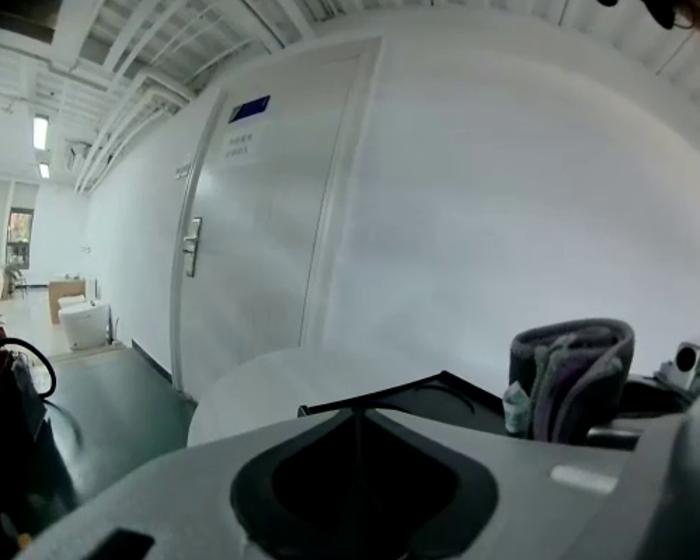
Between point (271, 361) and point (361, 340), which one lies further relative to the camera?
point (361, 340)

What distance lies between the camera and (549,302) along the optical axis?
19.38 inches

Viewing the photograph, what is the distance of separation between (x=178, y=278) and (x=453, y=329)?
148.5cm

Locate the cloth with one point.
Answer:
(570,374)

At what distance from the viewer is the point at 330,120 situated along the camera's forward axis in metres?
0.802

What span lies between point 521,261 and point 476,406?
0.523 m

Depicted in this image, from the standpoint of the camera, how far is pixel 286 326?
0.823m

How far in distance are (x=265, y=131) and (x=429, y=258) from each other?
0.986 metres

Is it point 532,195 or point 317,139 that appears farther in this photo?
point 317,139

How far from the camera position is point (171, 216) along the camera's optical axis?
1.198 metres

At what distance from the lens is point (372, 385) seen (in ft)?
1.340

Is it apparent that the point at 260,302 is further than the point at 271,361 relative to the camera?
Yes

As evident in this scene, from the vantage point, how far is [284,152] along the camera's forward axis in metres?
0.873

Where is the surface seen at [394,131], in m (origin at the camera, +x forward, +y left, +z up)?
(0.706, -0.158, 0.554)

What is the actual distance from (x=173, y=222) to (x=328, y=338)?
1328mm

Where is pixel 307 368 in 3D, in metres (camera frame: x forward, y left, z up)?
(0.427, 0.092, -0.189)

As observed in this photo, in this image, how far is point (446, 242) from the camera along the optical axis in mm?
625

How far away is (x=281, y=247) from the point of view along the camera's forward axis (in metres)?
0.846
